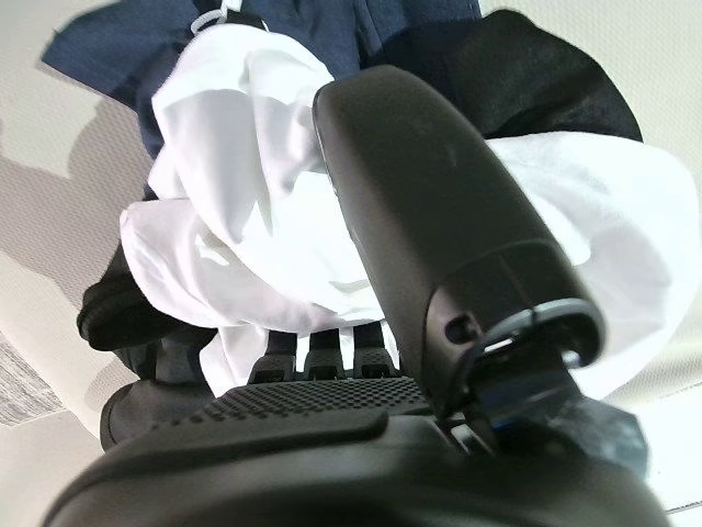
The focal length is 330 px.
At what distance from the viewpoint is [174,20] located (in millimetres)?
202

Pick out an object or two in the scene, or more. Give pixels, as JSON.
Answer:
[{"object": "white garment", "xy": [230, 220]}]

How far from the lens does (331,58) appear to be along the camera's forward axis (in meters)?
0.20
